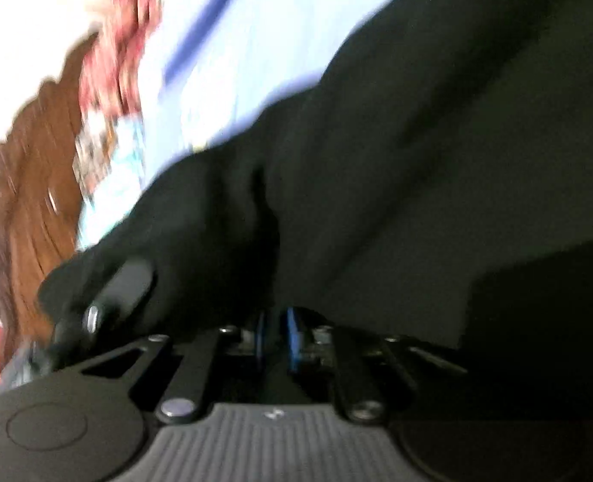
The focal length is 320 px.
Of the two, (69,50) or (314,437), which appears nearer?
(314,437)

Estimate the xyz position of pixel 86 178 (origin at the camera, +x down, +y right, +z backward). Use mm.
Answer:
(-190, -625, -797)

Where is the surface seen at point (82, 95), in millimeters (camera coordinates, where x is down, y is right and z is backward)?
(-550, -791, -914)

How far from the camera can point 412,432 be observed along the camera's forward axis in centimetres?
4.8

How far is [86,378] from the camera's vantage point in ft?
0.189

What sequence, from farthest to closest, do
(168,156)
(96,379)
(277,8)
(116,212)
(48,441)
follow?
(116,212) → (168,156) → (277,8) → (96,379) → (48,441)

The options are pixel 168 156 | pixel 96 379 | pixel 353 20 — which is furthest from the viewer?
pixel 168 156

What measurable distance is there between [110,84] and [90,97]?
18.7 cm

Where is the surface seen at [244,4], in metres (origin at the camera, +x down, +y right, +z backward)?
(-0.342, -0.068, -0.366)

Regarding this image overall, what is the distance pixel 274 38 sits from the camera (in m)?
0.281

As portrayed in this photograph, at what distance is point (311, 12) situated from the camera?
0.236 meters

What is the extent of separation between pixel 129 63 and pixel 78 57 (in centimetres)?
54.8

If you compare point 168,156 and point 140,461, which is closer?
point 140,461

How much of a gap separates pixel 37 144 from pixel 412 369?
130.1 centimetres

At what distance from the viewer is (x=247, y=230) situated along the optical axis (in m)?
0.162

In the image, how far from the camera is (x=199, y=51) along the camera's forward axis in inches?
19.73

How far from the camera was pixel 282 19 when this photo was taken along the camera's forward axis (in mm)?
273

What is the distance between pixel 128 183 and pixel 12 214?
607mm

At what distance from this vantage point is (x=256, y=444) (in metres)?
0.047

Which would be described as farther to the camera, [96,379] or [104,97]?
[104,97]

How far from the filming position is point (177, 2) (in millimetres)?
525

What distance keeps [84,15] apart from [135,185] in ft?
3.809

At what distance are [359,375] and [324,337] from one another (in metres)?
0.029
